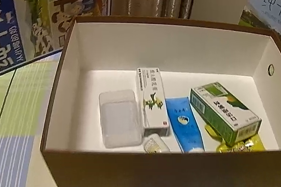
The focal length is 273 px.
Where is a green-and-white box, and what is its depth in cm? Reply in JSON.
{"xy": [224, 111], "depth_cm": 39.8}
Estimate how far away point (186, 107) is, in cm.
44.8
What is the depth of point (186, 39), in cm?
43.7
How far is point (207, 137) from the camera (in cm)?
41.9
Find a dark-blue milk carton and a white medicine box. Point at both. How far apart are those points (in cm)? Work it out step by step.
Dark-blue milk carton: at (34, 0), depth ≈ 37.9 cm
White medicine box: at (151, 97), depth ≈ 42.2 cm
Offset in the image plane ≈ 25.1 cm
Depth offset = 42.2 - 37.9 = 4.3 cm
Straight-line distance = √(offset in the image plane² + depth offset²) = √(25.1² + 4.3²) = 25.5 cm
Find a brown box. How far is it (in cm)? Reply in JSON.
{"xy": [184, 175], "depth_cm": 30.0}
